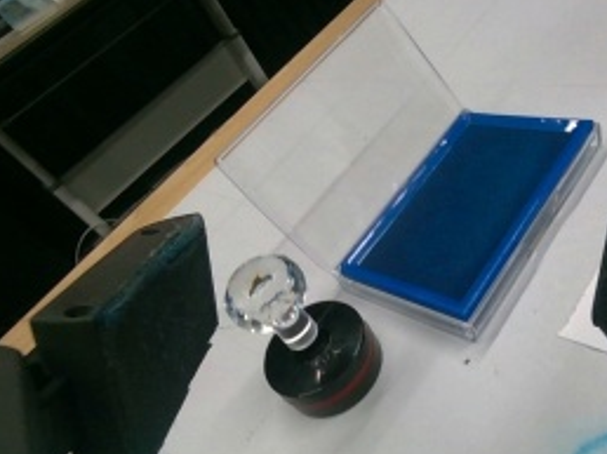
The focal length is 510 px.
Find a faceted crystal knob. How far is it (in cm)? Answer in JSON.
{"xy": [267, 288], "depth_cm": 20.2}
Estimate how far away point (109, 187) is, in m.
1.585
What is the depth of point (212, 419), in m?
0.263
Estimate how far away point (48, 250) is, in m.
1.519
